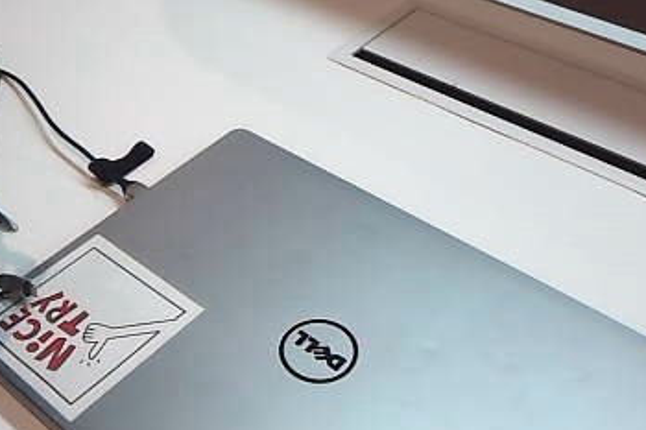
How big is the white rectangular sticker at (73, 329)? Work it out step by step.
True size ≈ 9.0 cm
Endpoints: (19, 374), (147, 268)
Size in the image = √((147 - 19)² + (374 - 268)²) = 166 px
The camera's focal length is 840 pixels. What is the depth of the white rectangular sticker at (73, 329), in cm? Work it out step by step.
Distance = focal length · true size / size in the image = 840 · 9.0 / 166 = 45.5 cm
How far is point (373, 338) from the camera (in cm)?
43.5
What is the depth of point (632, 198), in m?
0.534
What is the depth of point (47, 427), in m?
0.422
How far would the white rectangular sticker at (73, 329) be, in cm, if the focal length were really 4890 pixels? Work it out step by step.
Distance = focal length · true size / size in the image = 4890 · 9.0 / 166 = 265.1 cm
